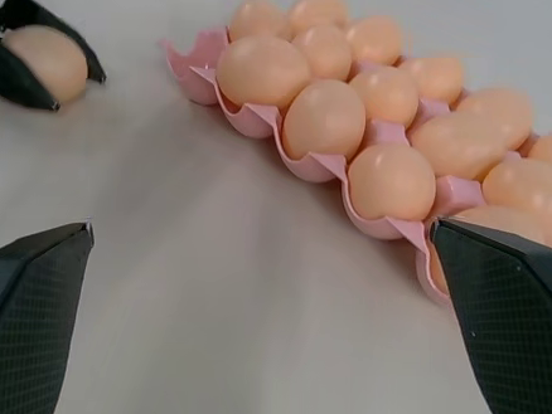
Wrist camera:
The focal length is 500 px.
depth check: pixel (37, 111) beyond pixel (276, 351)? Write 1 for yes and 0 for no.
1
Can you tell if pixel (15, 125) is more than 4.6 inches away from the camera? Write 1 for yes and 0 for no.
1
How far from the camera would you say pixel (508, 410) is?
3.1 inches
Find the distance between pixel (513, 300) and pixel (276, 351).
5.4 inches
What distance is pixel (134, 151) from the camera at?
10.4 inches
